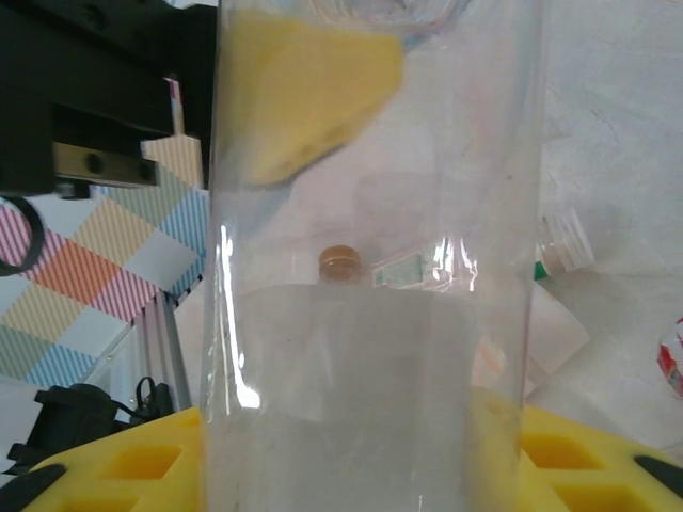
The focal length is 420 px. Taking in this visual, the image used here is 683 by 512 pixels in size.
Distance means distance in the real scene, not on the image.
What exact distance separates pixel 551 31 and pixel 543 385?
14.86 inches

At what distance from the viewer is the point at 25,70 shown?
0.314 feet

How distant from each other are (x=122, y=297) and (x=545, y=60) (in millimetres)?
682

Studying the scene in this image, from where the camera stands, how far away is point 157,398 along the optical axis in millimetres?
522

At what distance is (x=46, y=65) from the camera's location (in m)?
0.101

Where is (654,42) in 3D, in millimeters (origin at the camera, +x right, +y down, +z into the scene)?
(270, -183, 353)

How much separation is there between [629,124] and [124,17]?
1.183 feet

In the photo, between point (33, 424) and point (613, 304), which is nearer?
point (613, 304)

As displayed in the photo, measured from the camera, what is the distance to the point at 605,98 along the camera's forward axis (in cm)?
35.4

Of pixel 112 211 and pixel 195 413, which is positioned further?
pixel 112 211

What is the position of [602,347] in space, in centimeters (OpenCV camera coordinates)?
(16.6, 5.6, 26.0)

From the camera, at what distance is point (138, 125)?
0.419 ft

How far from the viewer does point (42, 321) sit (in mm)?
653

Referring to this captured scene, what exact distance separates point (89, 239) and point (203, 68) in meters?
0.585

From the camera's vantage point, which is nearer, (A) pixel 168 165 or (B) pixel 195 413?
(B) pixel 195 413

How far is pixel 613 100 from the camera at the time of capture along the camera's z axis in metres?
0.348

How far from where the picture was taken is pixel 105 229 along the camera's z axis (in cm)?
63.0
